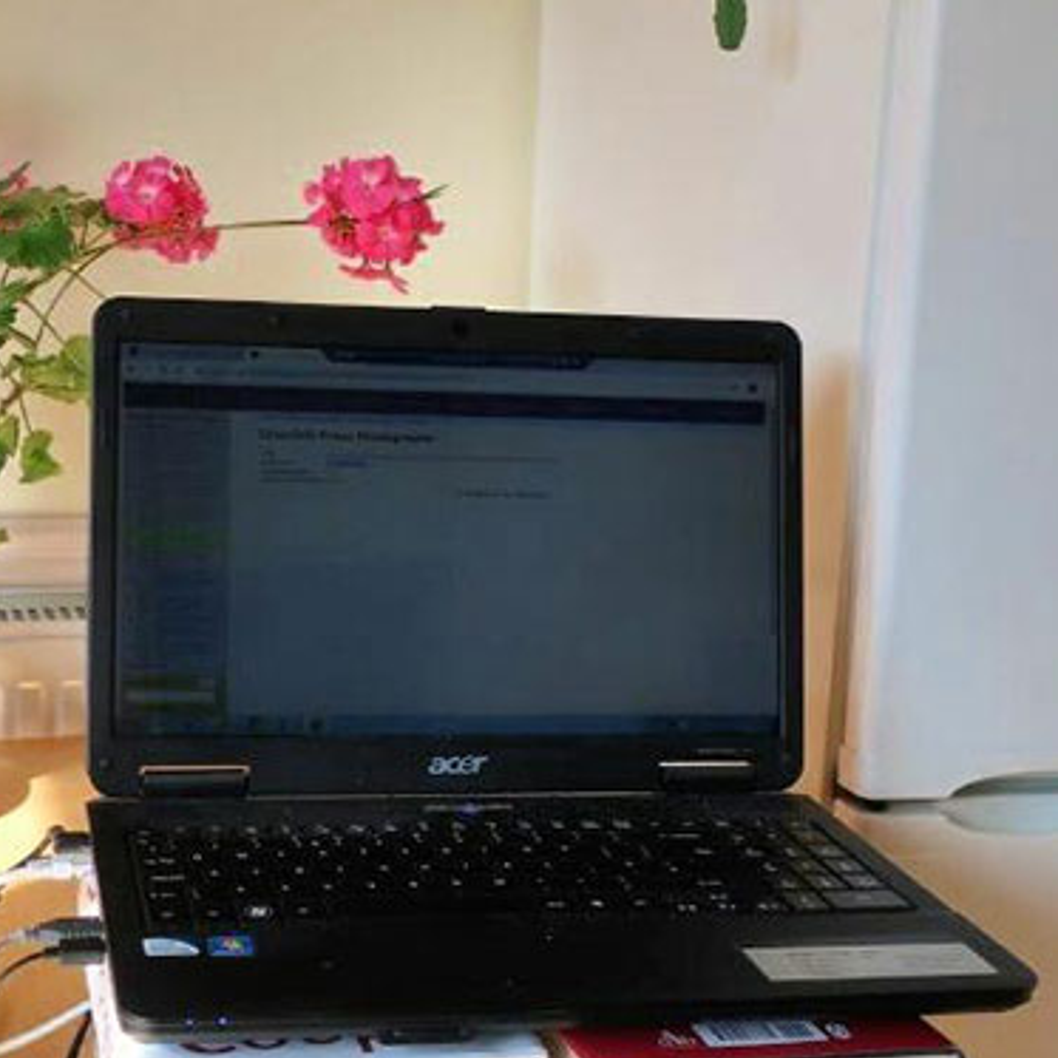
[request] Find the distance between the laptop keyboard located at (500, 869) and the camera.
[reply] The laptop keyboard located at (500, 869) sits about 40.0in away.
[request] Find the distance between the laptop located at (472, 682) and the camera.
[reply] The laptop located at (472, 682) sits about 43.4in away.
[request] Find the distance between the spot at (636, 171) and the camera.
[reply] The spot at (636, 171) sits about 54.2in away.
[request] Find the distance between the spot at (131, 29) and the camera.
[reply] The spot at (131, 29) sits about 57.2in away.
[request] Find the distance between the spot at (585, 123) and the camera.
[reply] The spot at (585, 123) sits about 57.2in away.
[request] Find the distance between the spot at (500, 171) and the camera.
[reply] The spot at (500, 171) sits about 60.8in away.
